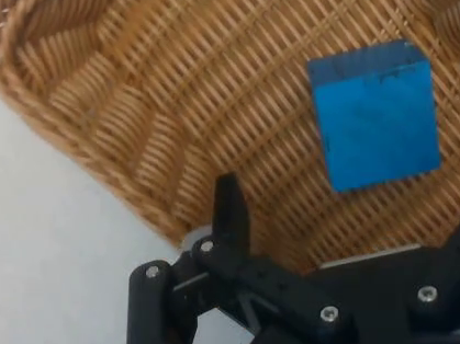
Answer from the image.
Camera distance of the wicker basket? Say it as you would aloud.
three hundred twelve millimetres
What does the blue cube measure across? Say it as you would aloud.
forty-nine millimetres
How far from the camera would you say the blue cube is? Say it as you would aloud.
two hundred eighty-five millimetres
